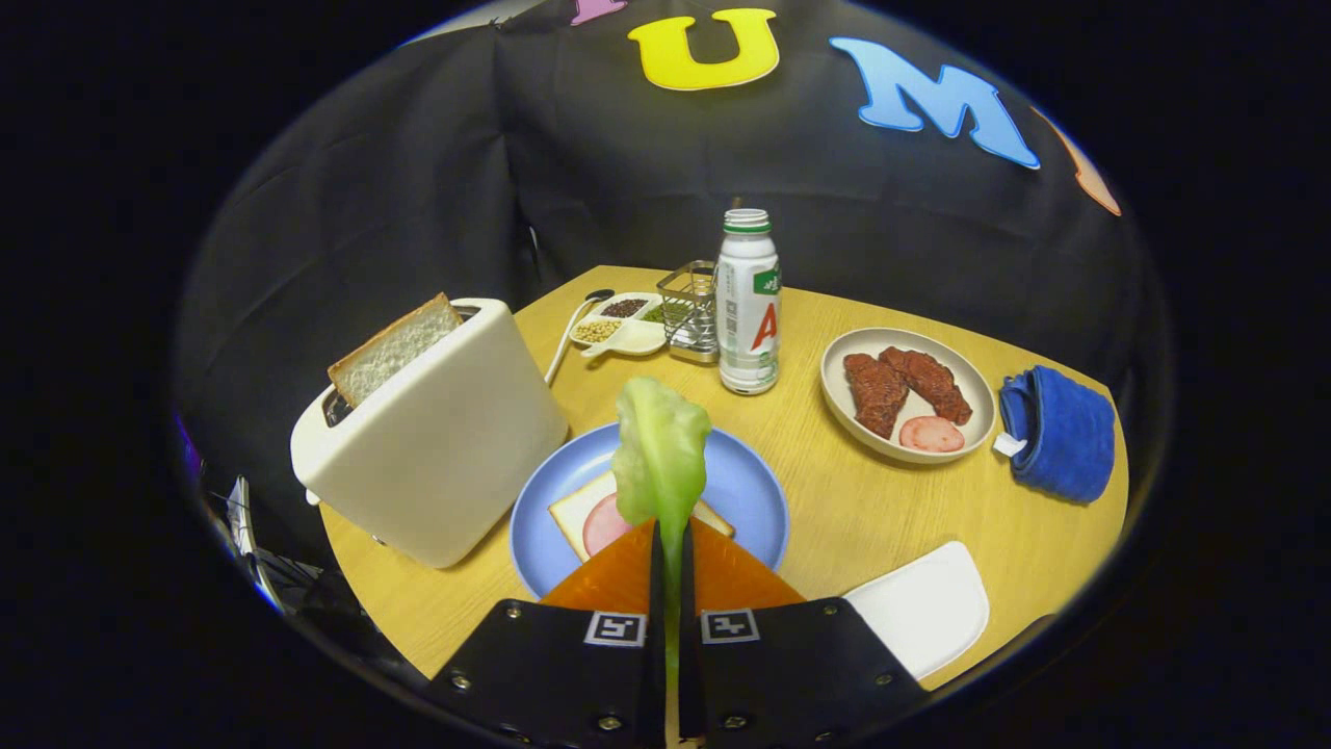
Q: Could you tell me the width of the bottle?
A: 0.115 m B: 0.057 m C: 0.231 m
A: B
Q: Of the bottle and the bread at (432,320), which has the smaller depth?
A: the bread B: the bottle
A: A
